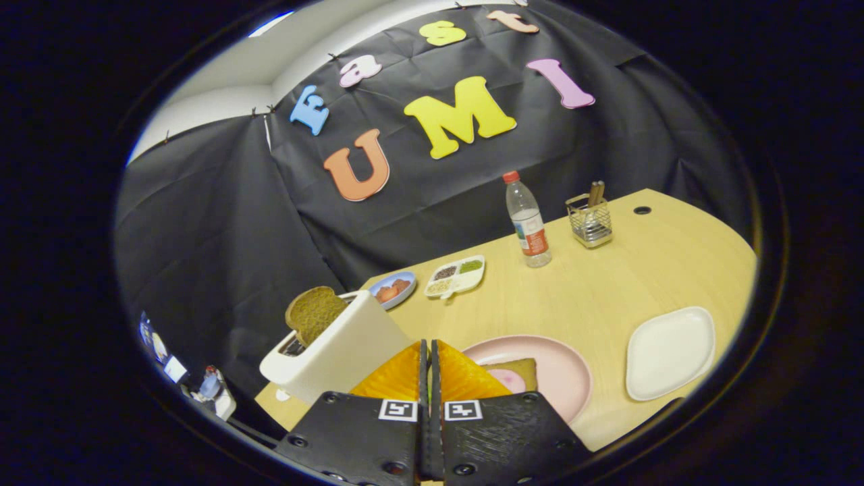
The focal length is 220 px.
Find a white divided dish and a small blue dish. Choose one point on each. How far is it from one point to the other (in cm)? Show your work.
White divided dish: at (455, 275), depth ≈ 57.9 cm
Small blue dish: at (393, 289), depth ≈ 63.6 cm
Gap in the image plane ≈ 19.1 cm
Depth gap = 63.6 − 57.9 = 5.7 cm
Distance = √(gap in the image plane² + depth gap²) = √(19.1² + 5.7²) = 19.9 cm
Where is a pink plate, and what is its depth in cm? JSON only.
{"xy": [560, 371], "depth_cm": 18.9}
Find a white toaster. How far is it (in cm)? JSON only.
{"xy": [337, 351], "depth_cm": 19.4}
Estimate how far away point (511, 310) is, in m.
0.37
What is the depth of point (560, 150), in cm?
63.7
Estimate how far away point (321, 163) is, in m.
0.88
